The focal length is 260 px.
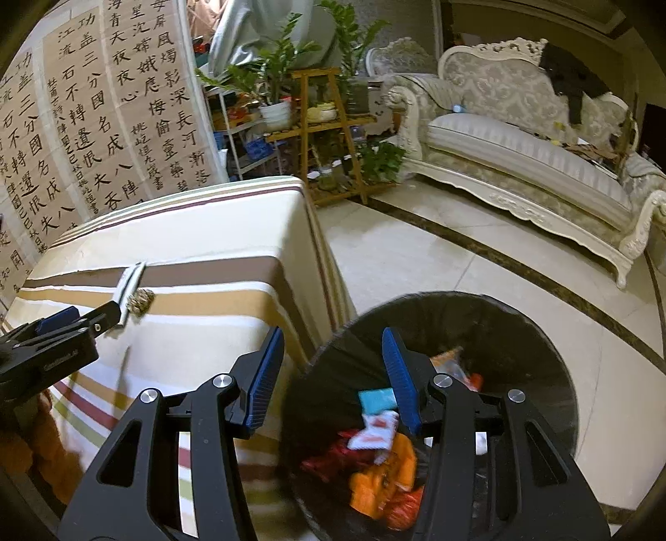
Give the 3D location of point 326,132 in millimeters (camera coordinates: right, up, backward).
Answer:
(-38, 681, -1147)

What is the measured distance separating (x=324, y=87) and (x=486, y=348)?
3.959ft

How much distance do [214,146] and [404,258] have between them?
96.3 cm

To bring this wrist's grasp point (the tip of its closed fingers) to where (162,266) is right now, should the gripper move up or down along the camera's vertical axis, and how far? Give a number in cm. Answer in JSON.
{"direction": "up", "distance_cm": 4.0}

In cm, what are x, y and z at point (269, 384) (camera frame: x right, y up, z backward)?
(-2.4, -4.3, -8.8)

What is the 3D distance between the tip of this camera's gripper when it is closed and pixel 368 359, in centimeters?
12.8

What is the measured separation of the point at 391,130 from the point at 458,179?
1448 mm

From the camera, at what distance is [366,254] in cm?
112.2

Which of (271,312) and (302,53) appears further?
(302,53)

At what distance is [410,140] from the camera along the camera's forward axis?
131.8cm

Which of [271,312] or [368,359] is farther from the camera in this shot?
[368,359]

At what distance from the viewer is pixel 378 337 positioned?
25.1cm

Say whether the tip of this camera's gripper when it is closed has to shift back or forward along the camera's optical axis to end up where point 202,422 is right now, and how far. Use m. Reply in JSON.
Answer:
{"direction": "back", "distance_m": 0.074}

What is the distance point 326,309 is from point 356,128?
1.796 m

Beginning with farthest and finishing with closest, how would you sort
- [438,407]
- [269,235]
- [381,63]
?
[381,63] > [269,235] > [438,407]

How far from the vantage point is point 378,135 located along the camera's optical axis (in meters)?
2.249

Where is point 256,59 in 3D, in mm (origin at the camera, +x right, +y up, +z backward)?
(-378, 1018, -894)

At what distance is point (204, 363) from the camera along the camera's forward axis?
14.3 centimetres

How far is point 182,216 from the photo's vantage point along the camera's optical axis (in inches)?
11.57

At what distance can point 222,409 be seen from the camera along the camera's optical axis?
64mm

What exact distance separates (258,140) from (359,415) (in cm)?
143.6

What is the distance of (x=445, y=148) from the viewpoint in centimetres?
118.5

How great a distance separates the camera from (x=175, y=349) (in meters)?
0.151

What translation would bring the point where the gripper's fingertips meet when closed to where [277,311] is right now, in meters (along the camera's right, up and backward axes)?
(-0.045, 0.004, -0.066)

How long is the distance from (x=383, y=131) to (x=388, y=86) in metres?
1.125

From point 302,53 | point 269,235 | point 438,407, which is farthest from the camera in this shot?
point 302,53
